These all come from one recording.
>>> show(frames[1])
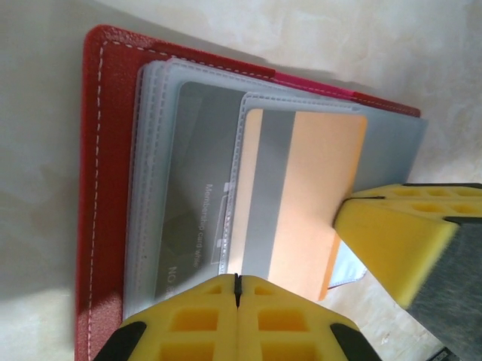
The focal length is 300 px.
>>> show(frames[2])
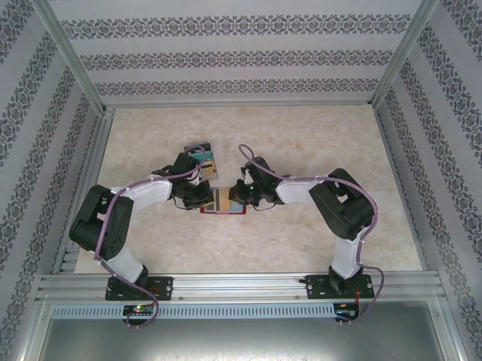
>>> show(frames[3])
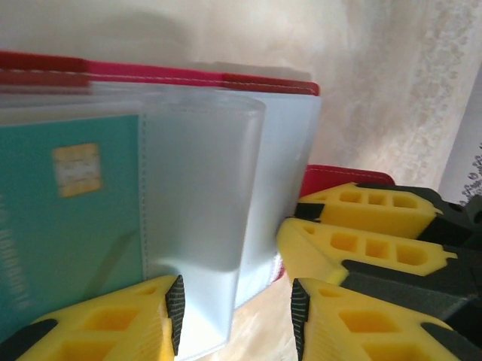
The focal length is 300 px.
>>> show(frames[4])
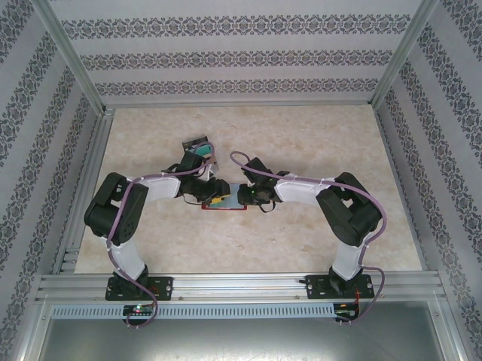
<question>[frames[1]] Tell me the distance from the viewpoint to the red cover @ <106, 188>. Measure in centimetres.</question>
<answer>It's 8.2 centimeters away.</answer>
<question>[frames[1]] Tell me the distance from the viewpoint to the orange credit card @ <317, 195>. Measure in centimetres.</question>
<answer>I'd say 11.8 centimeters.</answer>
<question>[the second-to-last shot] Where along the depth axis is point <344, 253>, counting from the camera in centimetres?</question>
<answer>11.0 centimeters, roughly.</answer>
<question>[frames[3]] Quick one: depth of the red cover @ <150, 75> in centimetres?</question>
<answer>Estimated at 7.8 centimeters.</answer>
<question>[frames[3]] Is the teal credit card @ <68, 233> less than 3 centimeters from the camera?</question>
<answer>No</answer>
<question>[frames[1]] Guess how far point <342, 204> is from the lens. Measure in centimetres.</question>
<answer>Roughly 12.9 centimeters.</answer>
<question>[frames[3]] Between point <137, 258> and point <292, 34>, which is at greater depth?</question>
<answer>The farther one is point <292, 34>.</answer>
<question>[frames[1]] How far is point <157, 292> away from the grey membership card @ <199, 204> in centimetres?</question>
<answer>Roughly 3.2 centimeters in a straight line.</answer>
